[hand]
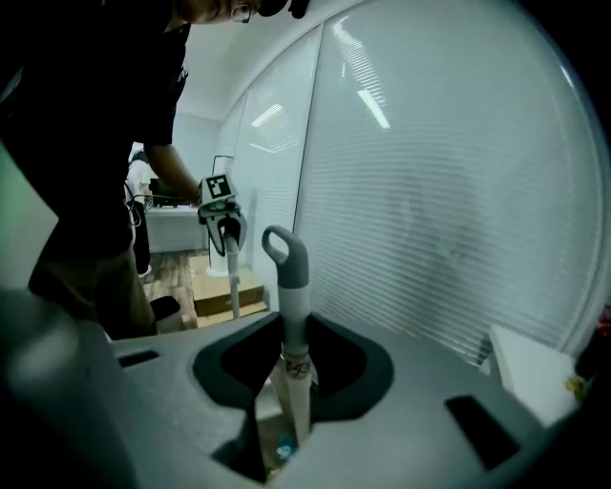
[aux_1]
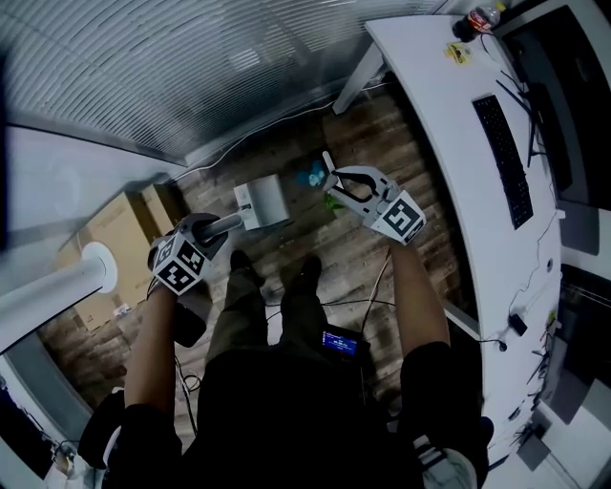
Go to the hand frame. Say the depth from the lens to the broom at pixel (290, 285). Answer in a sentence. The range from the camera to the broom at pixel (290, 285) is 9.6 cm.
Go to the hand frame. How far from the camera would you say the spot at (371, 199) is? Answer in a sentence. The image puts the spot at (371, 199) at a depth of 43.6 cm.
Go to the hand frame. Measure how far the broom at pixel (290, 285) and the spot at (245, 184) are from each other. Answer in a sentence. Between the broom at pixel (290, 285) and the spot at (245, 184), the distance is 121.2 cm.
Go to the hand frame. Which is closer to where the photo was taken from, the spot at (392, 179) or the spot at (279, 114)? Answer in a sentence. Between the spot at (392, 179) and the spot at (279, 114), the one more in the foreground is the spot at (392, 179).
